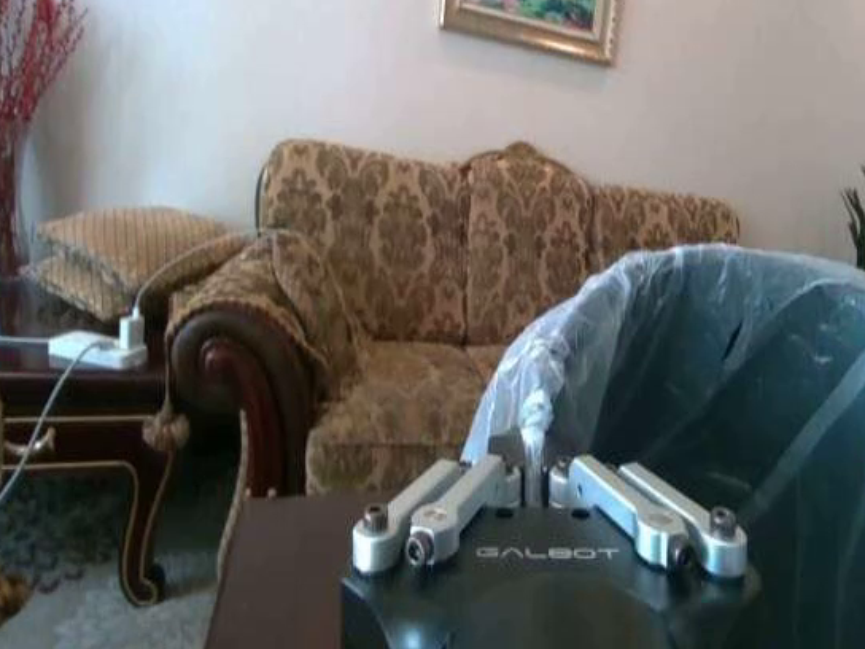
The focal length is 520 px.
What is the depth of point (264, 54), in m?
2.03
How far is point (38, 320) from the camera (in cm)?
144.7
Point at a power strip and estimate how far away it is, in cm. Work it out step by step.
Position in the image: (107, 355)
Opposite edges: (50, 340), (145, 360)
Size in pixels = √((145 − 50)² + (360 − 340)²) = 97 px
True size ≈ 23.5 cm
Depth = focal length × true size / size in pixels = 520 × 23.5 / 97 = 126.0 cm
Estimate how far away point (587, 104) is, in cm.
246.5
